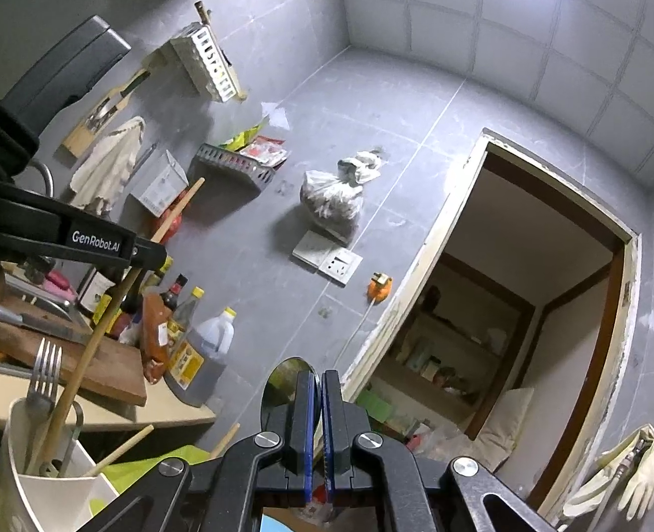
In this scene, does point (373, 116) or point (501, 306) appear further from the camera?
point (501, 306)

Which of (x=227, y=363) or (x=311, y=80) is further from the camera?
(x=311, y=80)

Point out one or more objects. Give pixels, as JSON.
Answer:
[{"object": "silver metal fork", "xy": [44, 370]}, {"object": "shiny steel spoon", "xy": [284, 383]}, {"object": "white rounded plastic utensil holder", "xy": [46, 496]}]

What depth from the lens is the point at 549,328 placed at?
4.939ft

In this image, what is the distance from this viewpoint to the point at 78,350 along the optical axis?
1.313 feet

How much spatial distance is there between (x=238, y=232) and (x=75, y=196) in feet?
1.586

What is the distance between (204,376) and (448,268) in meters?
1.883

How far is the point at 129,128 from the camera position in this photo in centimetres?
61.8

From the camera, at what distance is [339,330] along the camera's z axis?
736 mm

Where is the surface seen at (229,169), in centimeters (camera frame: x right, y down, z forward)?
(-28.5, -29.2, 86.0)

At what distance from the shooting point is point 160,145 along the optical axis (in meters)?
0.765

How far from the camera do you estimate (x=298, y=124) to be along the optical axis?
1038mm

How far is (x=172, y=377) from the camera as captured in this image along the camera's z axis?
638mm

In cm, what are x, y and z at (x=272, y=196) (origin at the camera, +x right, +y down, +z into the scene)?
(-16.5, -21.2, 91.5)

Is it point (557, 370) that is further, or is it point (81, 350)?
point (557, 370)

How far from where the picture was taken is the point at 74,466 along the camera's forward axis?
0.128m

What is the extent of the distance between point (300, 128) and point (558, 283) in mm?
1780

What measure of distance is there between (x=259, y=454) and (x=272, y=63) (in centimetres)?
121.2
